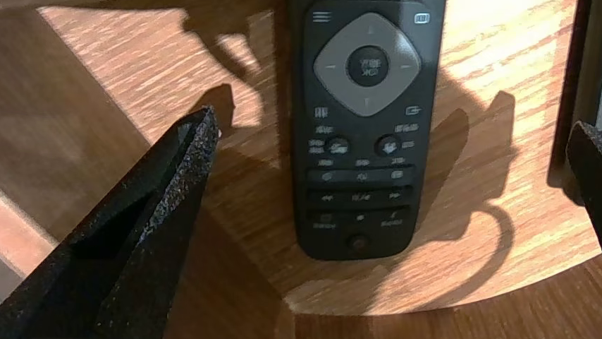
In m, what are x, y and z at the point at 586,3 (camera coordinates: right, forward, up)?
(0.100, 0.147, 0.058)

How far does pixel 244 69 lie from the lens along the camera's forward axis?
163 mm

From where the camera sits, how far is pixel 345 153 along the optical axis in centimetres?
15.6

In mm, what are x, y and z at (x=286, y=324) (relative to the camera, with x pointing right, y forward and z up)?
(-5, 205, -67)

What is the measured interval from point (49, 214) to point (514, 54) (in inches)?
5.97

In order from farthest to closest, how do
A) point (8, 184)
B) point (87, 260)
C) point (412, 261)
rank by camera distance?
point (412, 261)
point (8, 184)
point (87, 260)

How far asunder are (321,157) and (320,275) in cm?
6.9

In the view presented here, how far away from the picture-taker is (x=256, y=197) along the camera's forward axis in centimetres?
18.7

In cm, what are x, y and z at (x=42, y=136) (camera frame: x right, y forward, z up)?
(-6.7, 13.0, 0.9)

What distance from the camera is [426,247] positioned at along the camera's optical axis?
0.198 meters

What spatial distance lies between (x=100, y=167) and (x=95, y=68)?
0.040m

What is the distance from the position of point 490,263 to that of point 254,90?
5.09 inches

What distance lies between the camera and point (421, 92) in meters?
0.145

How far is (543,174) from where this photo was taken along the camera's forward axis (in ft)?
0.589

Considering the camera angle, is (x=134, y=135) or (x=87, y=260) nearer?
(x=87, y=260)

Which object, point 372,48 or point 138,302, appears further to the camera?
point 372,48

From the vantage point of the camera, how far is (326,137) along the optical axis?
0.505 feet

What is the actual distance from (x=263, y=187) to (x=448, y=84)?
0.081 m

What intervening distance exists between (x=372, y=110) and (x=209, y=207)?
3.12 inches

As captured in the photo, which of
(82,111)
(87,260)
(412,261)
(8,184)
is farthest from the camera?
(412,261)

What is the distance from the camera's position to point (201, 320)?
0.500 ft

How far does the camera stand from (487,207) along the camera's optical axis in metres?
0.188
